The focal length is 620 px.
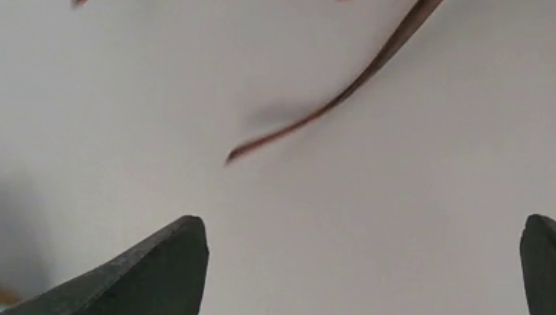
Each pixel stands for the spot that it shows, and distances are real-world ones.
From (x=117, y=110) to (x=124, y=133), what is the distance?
0.01 meters

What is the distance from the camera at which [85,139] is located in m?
0.33

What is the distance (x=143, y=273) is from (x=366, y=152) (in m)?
0.17

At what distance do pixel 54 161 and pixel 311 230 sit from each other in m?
0.15

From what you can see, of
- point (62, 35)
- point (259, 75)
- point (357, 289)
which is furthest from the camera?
point (62, 35)

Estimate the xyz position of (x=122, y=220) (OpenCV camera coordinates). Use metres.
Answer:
(-0.075, 0.031, 0.321)

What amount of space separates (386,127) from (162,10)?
128 millimetres

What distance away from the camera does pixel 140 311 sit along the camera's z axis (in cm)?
11.0

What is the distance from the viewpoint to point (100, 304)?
0.10 meters

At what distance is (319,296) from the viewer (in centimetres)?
27.5

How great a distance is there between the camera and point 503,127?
24.1 centimetres

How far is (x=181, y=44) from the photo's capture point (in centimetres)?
30.8

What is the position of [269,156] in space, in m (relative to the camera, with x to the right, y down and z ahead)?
(-0.003, 0.000, 0.287)

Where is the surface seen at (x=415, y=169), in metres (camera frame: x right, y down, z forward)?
(0.058, 0.005, 0.257)

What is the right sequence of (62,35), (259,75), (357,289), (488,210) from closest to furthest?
(488,210)
(357,289)
(259,75)
(62,35)

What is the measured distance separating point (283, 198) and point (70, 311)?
192 mm

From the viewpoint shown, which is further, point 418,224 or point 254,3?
point 254,3

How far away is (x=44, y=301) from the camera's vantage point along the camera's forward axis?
100 millimetres

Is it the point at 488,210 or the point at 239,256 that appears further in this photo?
the point at 239,256

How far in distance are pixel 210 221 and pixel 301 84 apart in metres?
0.08

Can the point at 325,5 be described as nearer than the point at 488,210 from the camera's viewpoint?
No

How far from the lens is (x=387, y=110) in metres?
0.26

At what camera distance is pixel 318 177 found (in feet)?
0.91
